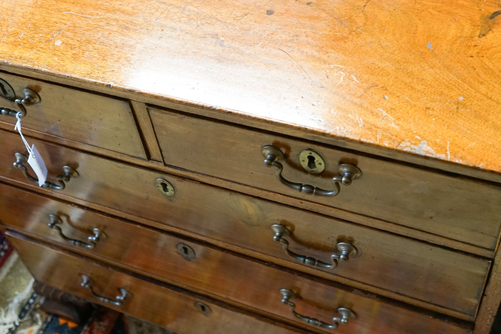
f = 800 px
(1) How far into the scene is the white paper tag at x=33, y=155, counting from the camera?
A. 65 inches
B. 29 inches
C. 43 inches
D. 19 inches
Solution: C.
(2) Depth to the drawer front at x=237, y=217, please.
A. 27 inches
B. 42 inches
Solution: B.
